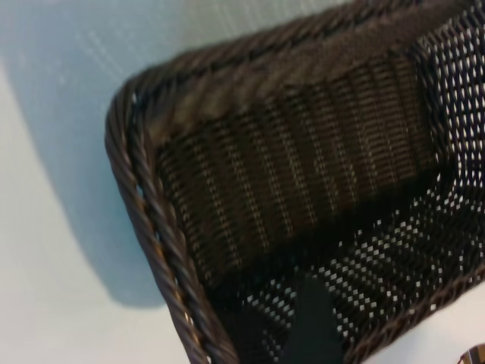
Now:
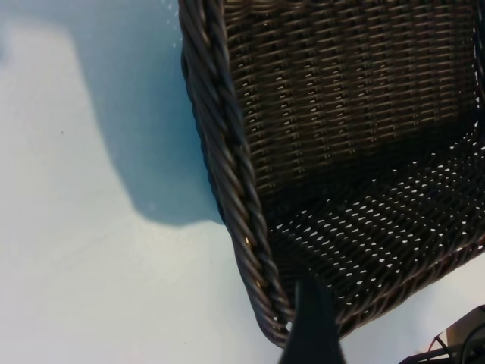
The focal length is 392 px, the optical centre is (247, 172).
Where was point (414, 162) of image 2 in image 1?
[379, 222]
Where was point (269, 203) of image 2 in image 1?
[238, 278]
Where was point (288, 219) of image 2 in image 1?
[258, 290]
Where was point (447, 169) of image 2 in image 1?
[409, 227]
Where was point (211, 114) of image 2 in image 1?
[147, 235]
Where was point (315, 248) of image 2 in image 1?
[281, 318]
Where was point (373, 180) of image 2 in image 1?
[340, 243]
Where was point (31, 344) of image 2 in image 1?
out of view
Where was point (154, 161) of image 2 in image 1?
[128, 255]
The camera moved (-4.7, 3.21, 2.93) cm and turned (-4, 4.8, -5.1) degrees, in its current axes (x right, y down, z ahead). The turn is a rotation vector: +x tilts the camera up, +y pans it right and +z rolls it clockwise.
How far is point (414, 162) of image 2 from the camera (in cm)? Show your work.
Same point in image 1: (379, 222)
Lens distortion: small
Without the rotation = (379, 222) rotated by (4, -4.8, 5.1) degrees = (339, 203)
Shift in x = 339 − 414 = -75 px
Pixels from centre = 339 − 247 = 92 px
Depth = (focal length × move right − pixels from centre × move ahead) / shift = (392 × (-4.7) − 92 × 2.93) / (-75) = (-1842.4 − 269.56) / (-75) = -2111.96 / (-75) = 28.2 cm
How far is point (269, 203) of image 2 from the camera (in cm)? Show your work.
Same point in image 1: (238, 278)
Lens distortion: small
Without the rotation = (238, 278) rotated by (4, -4.8, 5.1) degrees = (197, 247)
Shift in x = 197 − 269 = -72 px
Pixels from centre = 197 − 247 = -50 px
Depth = (focal length × move right − pixels from centre × move ahead) / shift = (392 × (-4.7) − (-50) × 2.93) / (-72) = (-1842.4 − (-146.5)) / (-72) = -1695.9 / (-72) = 23.6 cm
